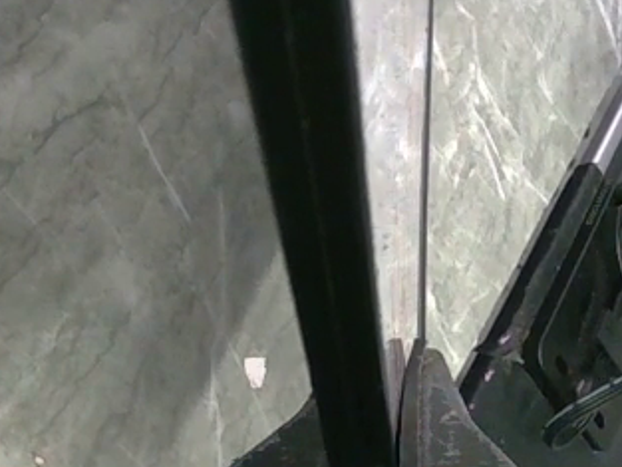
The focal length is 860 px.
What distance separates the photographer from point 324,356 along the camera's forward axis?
0.221ft

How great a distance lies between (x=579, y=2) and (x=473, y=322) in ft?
0.623

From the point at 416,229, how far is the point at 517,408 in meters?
0.088

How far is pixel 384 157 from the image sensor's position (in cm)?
30.5

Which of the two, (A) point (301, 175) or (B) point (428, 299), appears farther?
(B) point (428, 299)

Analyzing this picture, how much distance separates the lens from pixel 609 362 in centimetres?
36.8

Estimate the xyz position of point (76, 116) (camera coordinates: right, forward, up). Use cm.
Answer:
(-6.2, 24.4, 3.1)

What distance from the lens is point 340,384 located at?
0.227 feet

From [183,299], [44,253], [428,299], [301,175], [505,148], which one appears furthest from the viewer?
[505,148]

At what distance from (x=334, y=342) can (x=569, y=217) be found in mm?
343

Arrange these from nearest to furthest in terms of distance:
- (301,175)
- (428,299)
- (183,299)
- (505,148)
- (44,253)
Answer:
(301,175) → (44,253) → (183,299) → (428,299) → (505,148)

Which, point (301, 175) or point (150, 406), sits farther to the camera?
point (150, 406)

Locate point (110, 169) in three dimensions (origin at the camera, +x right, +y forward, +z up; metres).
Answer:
(-0.054, 0.248, 0.017)

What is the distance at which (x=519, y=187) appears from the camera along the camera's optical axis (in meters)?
0.369

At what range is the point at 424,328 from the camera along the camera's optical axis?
31.7 centimetres

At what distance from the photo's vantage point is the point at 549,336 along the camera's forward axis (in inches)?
13.82

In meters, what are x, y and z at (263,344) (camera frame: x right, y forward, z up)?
(-0.014, 0.271, -0.035)

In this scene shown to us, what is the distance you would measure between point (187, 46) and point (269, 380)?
105 millimetres

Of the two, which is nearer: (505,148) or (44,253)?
(44,253)

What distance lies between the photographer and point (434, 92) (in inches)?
13.46

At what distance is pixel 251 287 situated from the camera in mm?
272

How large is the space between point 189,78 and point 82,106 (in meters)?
0.037

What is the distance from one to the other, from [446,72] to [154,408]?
7.20 inches
